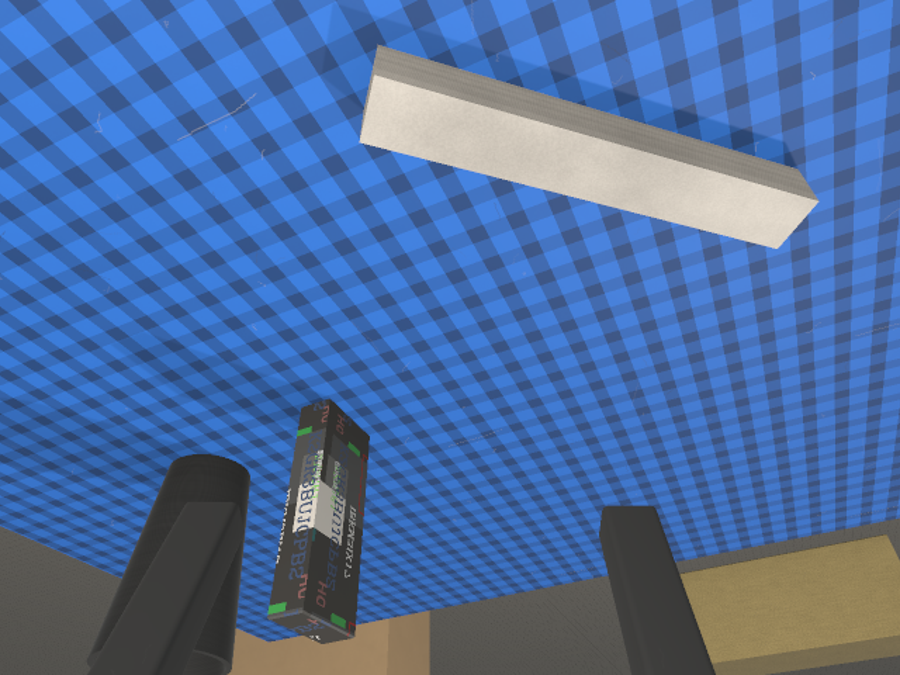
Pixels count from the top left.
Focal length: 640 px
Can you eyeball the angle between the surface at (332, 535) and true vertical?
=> 0°
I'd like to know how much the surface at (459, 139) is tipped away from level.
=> 0°
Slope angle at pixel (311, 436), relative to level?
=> 90°
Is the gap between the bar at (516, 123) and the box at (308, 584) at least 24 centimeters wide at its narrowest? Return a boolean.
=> False
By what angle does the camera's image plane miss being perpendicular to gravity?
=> 48°
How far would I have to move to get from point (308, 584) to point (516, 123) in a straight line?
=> 21 centimeters
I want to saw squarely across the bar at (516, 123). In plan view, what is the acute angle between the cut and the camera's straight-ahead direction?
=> 17°
